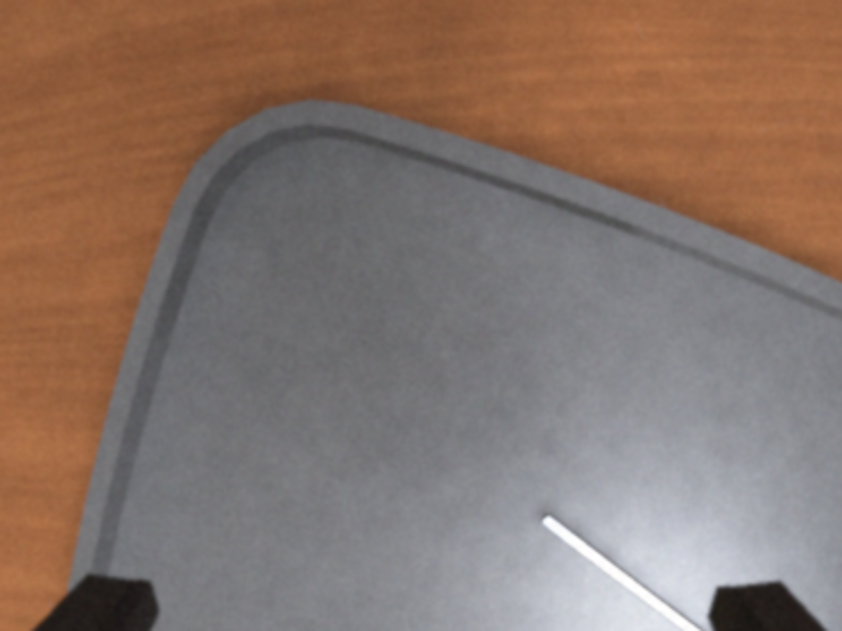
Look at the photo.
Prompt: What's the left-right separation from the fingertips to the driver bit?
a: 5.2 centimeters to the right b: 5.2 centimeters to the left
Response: a: 5.2 centimeters to the right

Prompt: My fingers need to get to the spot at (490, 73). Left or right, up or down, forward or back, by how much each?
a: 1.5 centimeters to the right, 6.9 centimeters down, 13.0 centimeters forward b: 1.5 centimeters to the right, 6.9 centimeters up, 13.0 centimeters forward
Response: b: 1.5 centimeters to the right, 6.9 centimeters up, 13.0 centimeters forward

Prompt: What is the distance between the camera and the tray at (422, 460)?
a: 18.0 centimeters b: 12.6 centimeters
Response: a: 18.0 centimeters

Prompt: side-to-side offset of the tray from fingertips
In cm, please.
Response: 0.4 centimeters to the left

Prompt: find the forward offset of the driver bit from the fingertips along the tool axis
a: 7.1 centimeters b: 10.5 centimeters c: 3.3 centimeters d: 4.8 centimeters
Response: a: 7.1 centimeters

